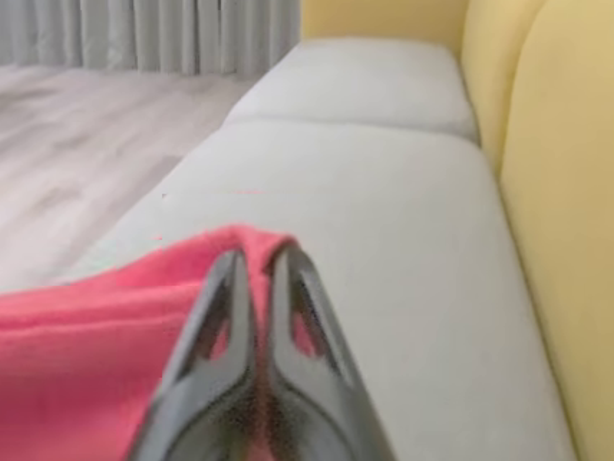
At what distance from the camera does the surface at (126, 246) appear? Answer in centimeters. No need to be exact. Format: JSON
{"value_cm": 84}

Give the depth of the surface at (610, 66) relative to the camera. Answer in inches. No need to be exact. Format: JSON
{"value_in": 30}

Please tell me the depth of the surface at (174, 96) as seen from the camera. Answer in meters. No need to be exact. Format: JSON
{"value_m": 3.13}

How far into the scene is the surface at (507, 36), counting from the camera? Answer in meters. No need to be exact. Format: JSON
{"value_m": 1.42}

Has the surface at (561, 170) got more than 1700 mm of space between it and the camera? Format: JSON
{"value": false}

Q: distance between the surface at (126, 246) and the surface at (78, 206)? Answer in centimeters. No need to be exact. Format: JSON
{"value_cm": 115}

